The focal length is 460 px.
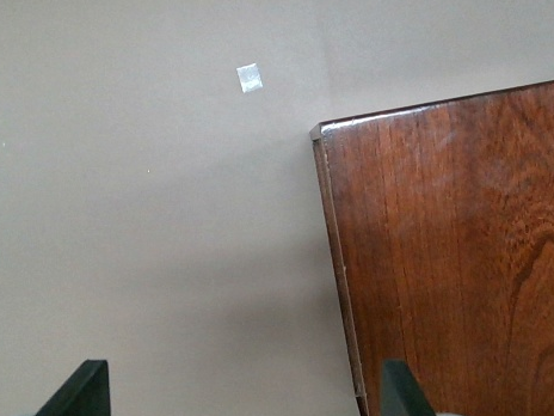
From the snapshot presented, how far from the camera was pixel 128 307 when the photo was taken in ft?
1.910

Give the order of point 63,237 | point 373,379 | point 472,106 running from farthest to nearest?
point 63,237, point 373,379, point 472,106

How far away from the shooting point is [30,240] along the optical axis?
57.5cm

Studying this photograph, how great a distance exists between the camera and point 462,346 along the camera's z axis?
0.363 meters

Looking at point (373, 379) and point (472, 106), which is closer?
point (472, 106)

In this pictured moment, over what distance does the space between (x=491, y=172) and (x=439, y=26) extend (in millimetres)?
263

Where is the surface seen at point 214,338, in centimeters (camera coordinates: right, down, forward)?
(-7.9, 16.4, 58.4)

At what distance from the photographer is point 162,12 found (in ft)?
1.759

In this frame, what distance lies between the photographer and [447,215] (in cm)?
35.0

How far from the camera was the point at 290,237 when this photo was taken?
0.566 meters

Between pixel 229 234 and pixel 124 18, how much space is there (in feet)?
0.937

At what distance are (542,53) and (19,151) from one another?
25.02 inches

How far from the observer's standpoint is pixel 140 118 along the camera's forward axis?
1.812ft

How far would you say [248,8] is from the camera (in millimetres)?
533

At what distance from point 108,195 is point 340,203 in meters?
0.333

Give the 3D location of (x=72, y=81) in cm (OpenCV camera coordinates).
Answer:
(-24.6, -15.2, 54.9)

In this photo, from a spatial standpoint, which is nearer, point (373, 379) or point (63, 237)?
point (373, 379)

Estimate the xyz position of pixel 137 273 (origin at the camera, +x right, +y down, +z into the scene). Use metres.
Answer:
(-0.173, 0.081, 0.576)

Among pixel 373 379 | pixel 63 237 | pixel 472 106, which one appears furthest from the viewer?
pixel 63 237

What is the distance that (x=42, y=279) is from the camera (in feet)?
1.904

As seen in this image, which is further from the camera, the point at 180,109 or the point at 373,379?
the point at 180,109

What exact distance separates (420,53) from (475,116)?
226 mm

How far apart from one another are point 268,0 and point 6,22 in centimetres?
31.4
